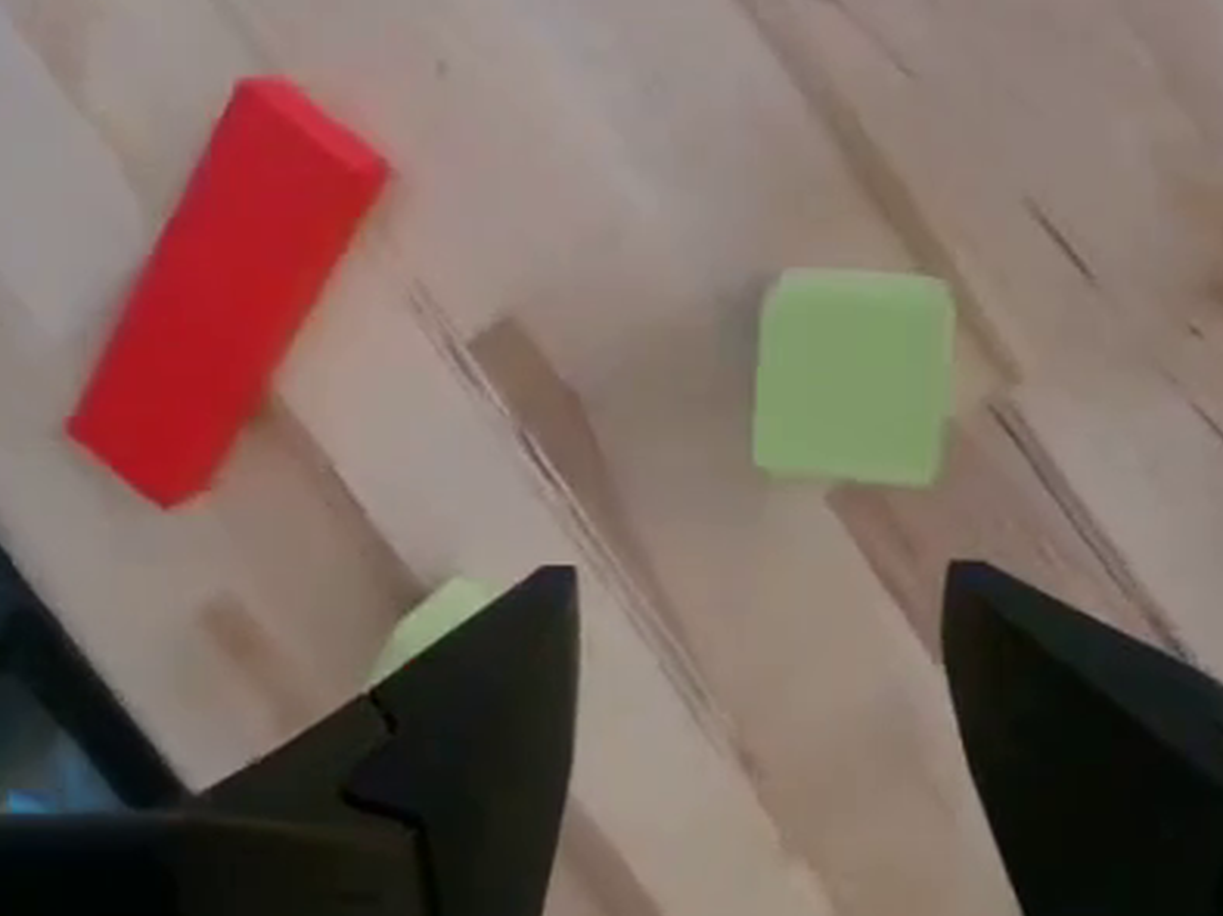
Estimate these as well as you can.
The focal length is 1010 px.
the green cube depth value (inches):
6.1
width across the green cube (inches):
1.2
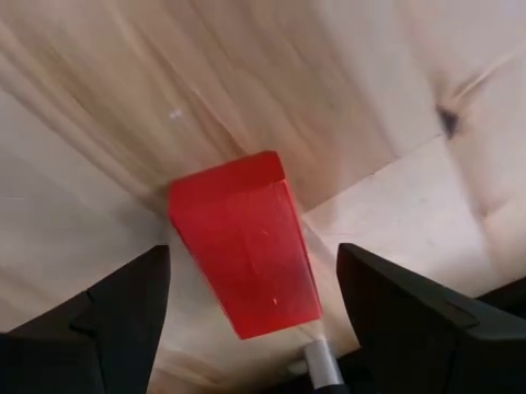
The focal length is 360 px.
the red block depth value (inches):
3.7
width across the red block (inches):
1.1
